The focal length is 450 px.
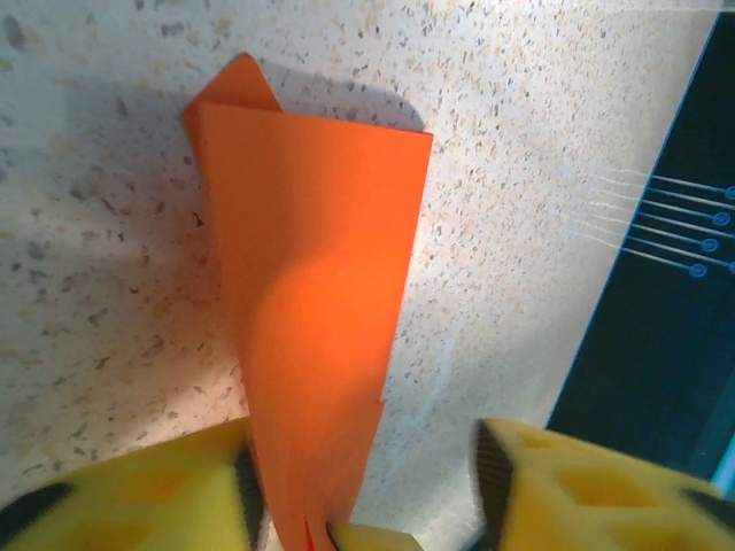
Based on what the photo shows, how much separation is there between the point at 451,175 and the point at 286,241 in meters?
0.082

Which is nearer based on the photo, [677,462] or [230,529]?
[230,529]

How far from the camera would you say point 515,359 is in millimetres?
340

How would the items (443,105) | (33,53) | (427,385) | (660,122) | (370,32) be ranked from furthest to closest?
(660,122)
(427,385)
(443,105)
(370,32)
(33,53)

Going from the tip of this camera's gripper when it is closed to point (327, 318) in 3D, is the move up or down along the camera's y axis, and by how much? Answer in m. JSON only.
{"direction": "up", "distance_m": 0.022}

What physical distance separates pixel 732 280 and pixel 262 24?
2.332 ft

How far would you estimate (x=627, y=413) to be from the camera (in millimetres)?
635

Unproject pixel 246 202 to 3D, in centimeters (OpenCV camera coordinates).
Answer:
(-2.5, -1.5, 9.2)

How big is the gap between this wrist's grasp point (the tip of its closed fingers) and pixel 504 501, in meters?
0.028

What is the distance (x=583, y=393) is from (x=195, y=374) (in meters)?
0.686

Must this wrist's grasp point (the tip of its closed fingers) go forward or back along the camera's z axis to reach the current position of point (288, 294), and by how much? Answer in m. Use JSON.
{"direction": "forward", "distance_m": 0.018}

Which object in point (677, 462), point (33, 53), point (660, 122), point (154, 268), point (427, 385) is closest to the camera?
point (33, 53)

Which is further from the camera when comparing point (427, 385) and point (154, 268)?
point (427, 385)

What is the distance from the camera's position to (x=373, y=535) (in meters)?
0.161

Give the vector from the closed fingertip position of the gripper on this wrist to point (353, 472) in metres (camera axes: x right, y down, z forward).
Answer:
(-0.007, 0.047, 0.090)

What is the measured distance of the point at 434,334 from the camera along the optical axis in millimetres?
202

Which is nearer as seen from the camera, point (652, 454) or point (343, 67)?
point (343, 67)

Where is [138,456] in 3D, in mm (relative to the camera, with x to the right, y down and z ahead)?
(-37, 29, 71)

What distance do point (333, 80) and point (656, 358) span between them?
0.682 m

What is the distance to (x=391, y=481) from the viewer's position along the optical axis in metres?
0.224

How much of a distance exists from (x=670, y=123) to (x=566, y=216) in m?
0.346

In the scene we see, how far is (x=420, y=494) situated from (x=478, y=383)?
76mm

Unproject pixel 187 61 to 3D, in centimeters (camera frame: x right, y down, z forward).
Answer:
(-3.1, -3.7, 7.7)

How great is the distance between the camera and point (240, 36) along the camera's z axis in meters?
0.082

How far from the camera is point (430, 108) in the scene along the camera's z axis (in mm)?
138

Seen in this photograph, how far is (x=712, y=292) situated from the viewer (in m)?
0.594

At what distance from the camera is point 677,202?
0.622 metres
